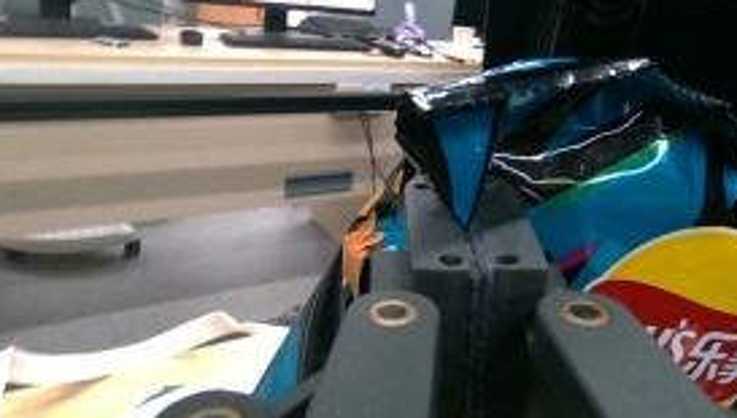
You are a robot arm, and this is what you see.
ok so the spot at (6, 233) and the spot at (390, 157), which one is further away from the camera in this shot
spot at (390, 157)
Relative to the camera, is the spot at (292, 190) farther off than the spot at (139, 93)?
Yep.
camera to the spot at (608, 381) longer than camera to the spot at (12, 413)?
Nope.
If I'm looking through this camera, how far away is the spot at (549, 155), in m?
0.120
